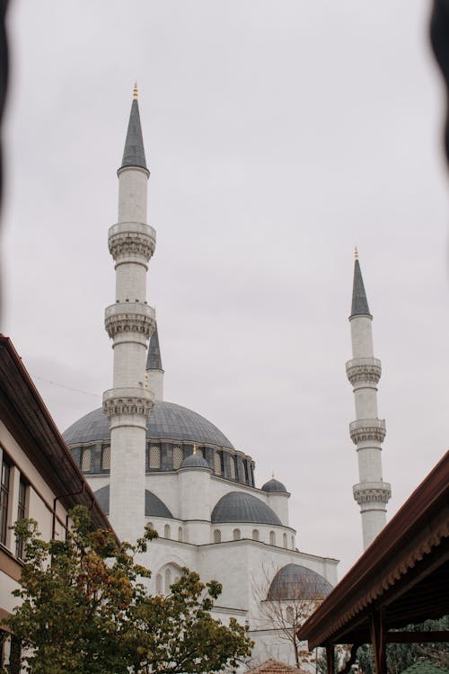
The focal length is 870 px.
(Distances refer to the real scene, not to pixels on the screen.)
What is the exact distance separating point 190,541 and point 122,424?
15.9 metres

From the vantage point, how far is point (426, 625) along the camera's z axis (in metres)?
25.6

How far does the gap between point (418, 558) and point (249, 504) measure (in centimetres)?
4538

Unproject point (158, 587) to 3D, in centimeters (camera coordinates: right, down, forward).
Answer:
(-330, 1252, 4347)

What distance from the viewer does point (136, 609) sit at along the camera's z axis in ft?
45.5

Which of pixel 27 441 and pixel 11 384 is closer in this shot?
pixel 11 384

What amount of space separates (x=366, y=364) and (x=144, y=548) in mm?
31408

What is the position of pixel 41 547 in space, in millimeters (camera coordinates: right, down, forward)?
(-2695, 3105, 12805)

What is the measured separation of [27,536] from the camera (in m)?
12.3

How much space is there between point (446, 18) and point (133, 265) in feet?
114

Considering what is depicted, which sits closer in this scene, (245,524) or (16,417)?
(16,417)

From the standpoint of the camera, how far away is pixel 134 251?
35.7 metres

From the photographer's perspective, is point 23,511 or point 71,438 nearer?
point 23,511

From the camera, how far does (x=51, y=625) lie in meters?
12.5

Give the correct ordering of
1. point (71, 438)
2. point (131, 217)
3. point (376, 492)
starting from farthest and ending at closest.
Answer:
point (71, 438)
point (376, 492)
point (131, 217)

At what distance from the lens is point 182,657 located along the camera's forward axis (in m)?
14.1

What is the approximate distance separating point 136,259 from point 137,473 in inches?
341

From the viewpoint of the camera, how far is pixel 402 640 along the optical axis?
11.0 m

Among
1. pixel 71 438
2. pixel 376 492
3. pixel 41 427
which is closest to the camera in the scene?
pixel 41 427

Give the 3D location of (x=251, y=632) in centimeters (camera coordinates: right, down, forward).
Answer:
(136, 1467, 4319)

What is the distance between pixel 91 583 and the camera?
45.2 ft

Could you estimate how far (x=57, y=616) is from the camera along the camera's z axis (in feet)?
40.5

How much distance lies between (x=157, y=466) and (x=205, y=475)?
375 cm
